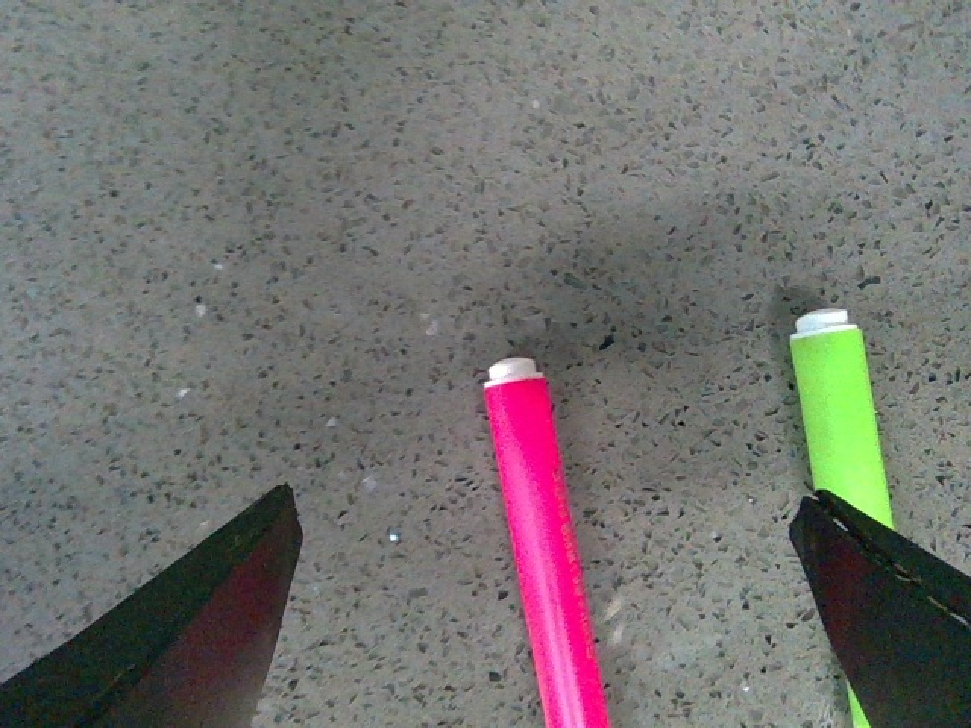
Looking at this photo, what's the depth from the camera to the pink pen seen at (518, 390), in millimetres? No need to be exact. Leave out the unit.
153
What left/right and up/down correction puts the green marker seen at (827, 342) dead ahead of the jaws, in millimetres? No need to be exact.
73 right, 5 up
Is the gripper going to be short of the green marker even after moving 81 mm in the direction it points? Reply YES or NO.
NO.
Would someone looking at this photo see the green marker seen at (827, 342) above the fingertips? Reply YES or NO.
YES.
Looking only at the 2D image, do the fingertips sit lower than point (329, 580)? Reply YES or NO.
NO.
